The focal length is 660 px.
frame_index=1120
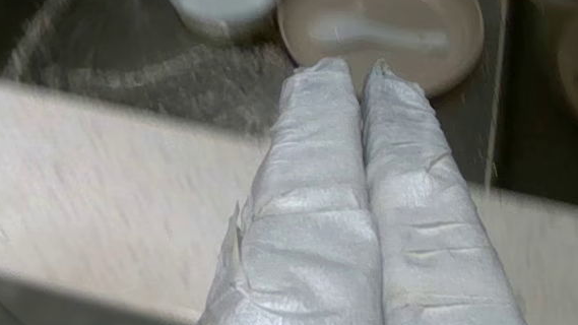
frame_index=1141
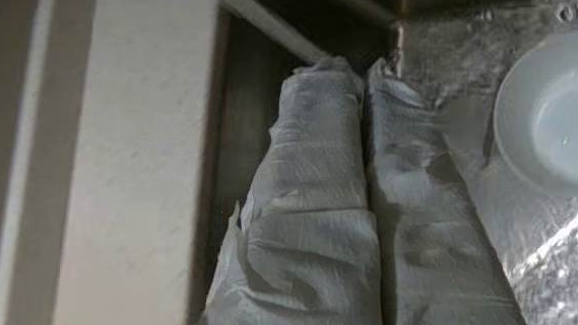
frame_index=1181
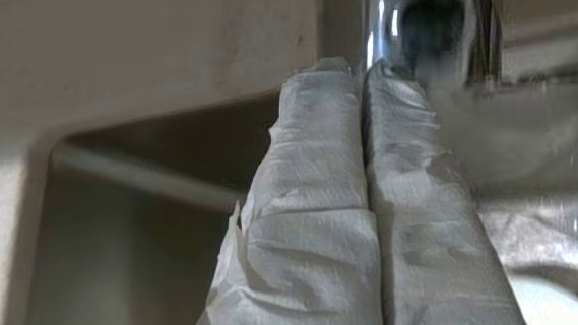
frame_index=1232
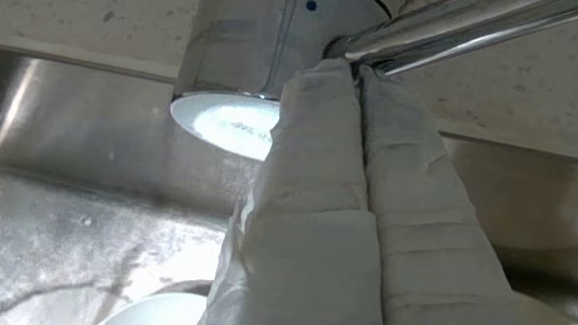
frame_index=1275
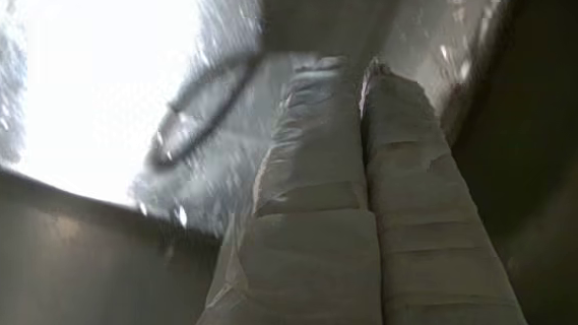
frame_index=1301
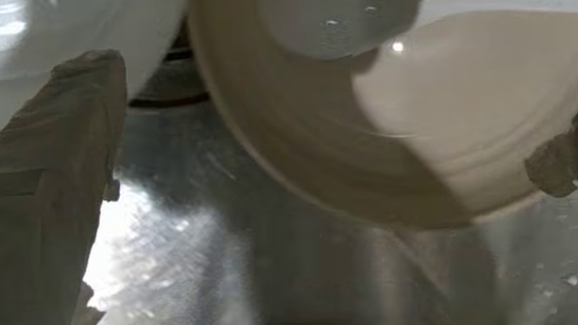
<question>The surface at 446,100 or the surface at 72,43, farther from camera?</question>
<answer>The surface at 446,100 sits farther back.</answer>
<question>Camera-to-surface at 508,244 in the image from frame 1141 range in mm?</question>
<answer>Around 495 mm.</answer>
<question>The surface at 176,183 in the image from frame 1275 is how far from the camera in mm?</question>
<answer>350 mm, roughly.</answer>
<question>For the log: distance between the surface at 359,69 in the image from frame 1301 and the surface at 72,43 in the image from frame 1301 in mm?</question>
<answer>About 98 mm.</answer>
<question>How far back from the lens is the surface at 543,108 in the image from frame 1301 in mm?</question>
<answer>Looks like 245 mm.</answer>
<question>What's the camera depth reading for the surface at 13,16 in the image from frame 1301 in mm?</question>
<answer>Estimated at 194 mm.</answer>
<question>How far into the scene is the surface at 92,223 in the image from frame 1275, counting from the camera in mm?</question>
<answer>Somewhere near 345 mm.</answer>
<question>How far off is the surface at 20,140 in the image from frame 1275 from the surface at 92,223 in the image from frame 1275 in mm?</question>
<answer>Looks like 57 mm.</answer>
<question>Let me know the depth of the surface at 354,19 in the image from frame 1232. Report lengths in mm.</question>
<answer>158 mm, roughly.</answer>
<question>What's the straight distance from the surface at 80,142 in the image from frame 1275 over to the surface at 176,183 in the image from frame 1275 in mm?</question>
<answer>Best guess: 54 mm.</answer>
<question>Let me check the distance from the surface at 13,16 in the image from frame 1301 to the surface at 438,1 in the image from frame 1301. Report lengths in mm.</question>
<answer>Approximately 140 mm.</answer>
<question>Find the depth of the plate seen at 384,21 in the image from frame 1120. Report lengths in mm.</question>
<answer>I'd estimate 611 mm.</answer>
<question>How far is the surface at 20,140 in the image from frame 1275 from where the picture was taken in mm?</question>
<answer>The camera is 337 mm from the surface at 20,140 in the image from frame 1275.</answer>
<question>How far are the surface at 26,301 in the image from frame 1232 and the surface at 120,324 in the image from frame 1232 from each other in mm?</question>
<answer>Approximately 58 mm.</answer>
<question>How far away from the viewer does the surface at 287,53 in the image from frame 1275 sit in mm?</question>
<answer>Roughly 338 mm from the viewpoint.</answer>
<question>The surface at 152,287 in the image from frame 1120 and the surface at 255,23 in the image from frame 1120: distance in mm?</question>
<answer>Approximately 374 mm.</answer>
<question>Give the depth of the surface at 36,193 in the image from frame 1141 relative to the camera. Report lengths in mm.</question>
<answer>506 mm.</answer>
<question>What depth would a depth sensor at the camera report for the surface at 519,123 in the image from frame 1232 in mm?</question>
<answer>I'd say 191 mm.</answer>
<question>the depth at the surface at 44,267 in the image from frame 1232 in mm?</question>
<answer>363 mm, roughly.</answer>
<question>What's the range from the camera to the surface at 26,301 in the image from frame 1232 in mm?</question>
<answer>The surface at 26,301 in the image from frame 1232 sits about 360 mm away.</answer>
